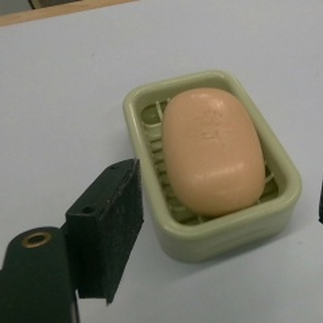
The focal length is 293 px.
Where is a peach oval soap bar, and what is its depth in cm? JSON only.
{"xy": [213, 150], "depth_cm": 16.0}
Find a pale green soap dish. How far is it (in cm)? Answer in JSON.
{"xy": [218, 233], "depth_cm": 14.8}
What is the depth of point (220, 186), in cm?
15.3
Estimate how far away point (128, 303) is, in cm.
15.4
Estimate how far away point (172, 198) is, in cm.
16.9
